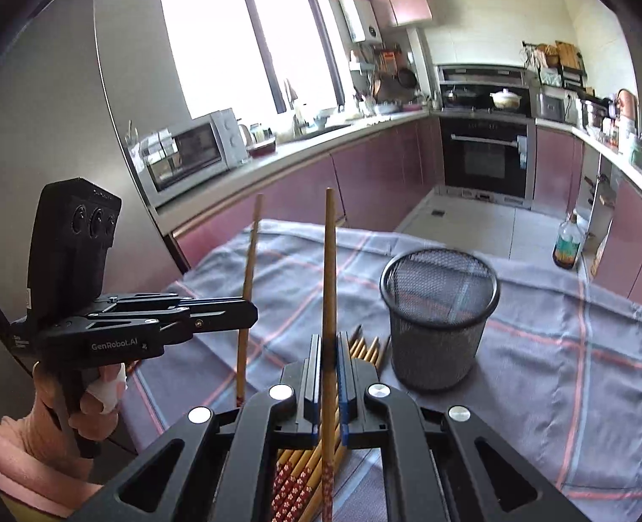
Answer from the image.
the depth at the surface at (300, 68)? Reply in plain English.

About 1647 mm.

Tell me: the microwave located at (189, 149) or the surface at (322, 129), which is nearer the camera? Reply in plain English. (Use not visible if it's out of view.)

The microwave located at (189, 149), by the look of it.

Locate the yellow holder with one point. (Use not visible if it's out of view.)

not visible

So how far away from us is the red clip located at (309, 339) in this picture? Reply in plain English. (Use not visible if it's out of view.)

not visible

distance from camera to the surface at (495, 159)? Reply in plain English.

Depth: 1670 mm.

